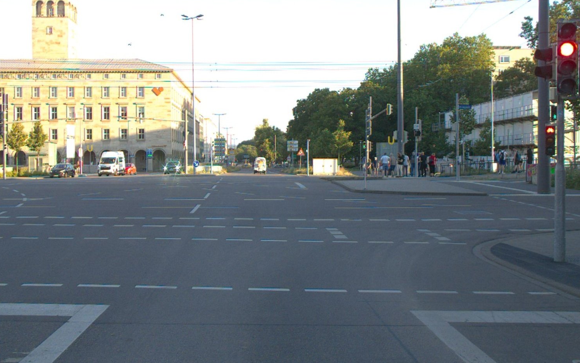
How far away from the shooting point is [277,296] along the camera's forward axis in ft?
24.6

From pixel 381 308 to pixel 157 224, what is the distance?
29.0ft

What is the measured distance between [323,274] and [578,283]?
10.9ft

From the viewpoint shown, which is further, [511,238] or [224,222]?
[224,222]

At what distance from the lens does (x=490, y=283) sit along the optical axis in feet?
27.9

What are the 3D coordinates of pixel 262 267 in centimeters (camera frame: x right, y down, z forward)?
(-41, 120, 932)

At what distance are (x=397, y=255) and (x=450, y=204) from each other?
10.3 m

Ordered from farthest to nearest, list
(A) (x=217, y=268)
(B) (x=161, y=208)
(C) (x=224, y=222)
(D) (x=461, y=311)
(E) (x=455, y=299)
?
(B) (x=161, y=208) > (C) (x=224, y=222) > (A) (x=217, y=268) > (E) (x=455, y=299) > (D) (x=461, y=311)

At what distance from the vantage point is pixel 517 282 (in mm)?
8579

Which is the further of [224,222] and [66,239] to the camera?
[224,222]

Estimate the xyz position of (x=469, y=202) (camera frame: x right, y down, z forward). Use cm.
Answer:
(590, 67, 2093)

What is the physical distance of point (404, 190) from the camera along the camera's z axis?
84.4 ft

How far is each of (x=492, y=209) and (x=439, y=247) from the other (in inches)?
307

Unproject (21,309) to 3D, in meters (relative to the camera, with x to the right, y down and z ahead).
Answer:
(-2.80, 1.27, 6.48)

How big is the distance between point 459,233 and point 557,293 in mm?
6109

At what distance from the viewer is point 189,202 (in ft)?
69.6

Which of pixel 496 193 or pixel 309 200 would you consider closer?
pixel 309 200

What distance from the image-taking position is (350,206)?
65.0ft

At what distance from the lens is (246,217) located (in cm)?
1663

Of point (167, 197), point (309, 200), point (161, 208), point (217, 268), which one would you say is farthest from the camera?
point (167, 197)

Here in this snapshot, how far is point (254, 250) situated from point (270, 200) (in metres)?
11.4

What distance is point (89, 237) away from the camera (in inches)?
485

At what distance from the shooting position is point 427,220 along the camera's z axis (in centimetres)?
1640
